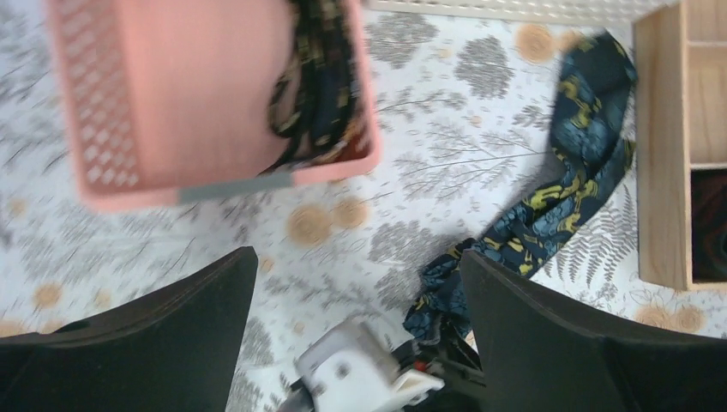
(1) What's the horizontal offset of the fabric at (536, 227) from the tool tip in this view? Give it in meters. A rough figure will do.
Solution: Right 0.16 m.
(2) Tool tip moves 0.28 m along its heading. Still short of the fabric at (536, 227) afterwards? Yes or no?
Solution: No.
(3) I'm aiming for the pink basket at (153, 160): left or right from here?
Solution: Left.
